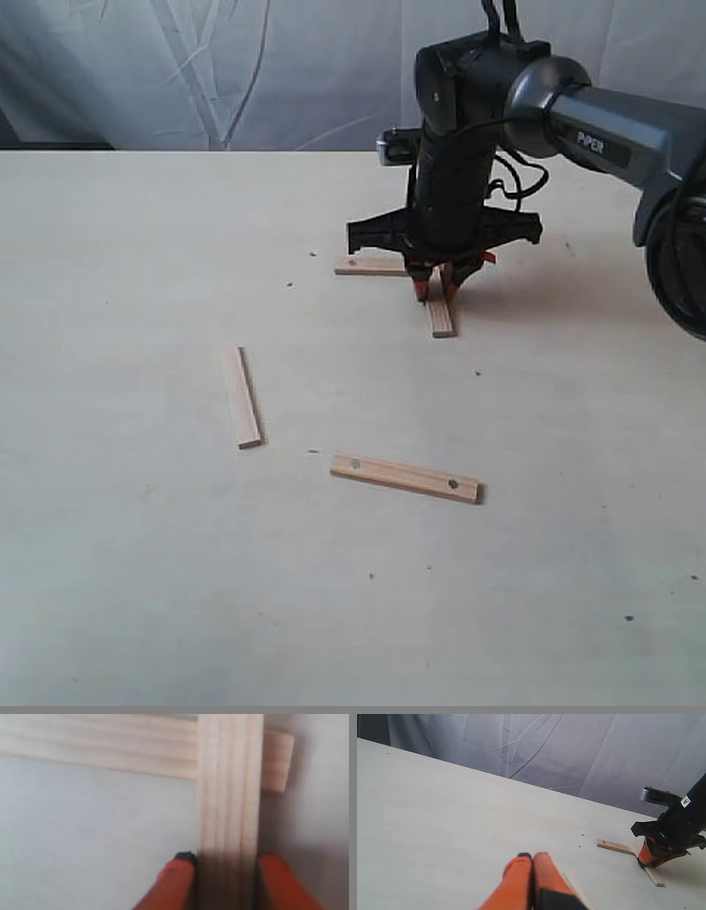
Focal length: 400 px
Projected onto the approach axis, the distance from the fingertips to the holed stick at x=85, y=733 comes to 9 millimeters.
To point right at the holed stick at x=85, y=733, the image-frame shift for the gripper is up.
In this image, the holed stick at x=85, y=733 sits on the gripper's left.
